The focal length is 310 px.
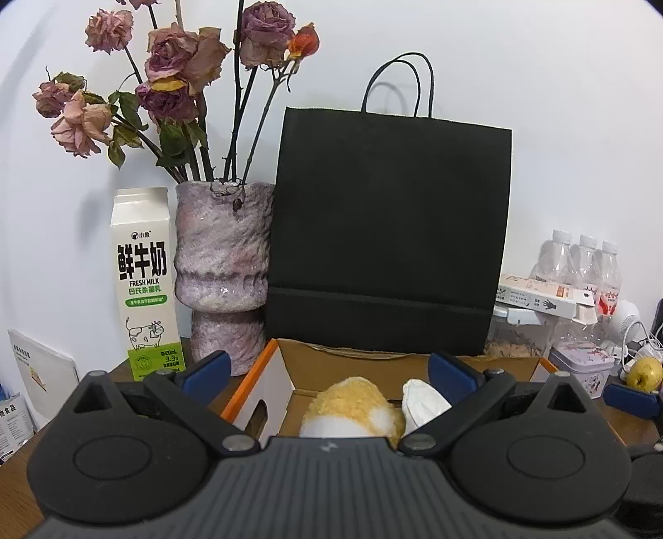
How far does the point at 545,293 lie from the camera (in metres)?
0.301

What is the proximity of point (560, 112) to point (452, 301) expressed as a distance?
0.382m

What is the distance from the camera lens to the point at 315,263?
327mm

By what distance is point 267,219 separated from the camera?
1.131ft

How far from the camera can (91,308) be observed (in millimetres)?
508

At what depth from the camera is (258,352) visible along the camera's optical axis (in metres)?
0.387

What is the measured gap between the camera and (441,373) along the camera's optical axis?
0.409 ft

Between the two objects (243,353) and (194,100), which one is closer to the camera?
(194,100)

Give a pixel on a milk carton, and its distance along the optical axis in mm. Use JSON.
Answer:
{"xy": [143, 282], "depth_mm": 304}

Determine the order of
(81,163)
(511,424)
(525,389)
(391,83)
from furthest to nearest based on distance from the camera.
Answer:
1. (81,163)
2. (391,83)
3. (525,389)
4. (511,424)

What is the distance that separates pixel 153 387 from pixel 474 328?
12.75 inches

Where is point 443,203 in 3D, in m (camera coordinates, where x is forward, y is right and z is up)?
(0.297, 0.117, 0.075)

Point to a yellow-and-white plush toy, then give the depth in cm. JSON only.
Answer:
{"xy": [352, 408], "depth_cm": 17.3}

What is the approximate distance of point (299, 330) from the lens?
34.2 cm

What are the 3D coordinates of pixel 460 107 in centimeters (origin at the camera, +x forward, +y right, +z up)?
(36.9, 18.9, 24.4)

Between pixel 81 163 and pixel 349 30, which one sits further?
pixel 81 163

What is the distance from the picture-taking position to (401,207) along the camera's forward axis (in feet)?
1.003

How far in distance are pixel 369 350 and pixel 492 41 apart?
19.72 inches

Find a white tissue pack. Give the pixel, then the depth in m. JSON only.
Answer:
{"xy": [422, 400], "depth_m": 0.194}

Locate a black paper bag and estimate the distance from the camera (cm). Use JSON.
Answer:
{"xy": [389, 231], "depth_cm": 31.2}

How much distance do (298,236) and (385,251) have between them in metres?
0.092
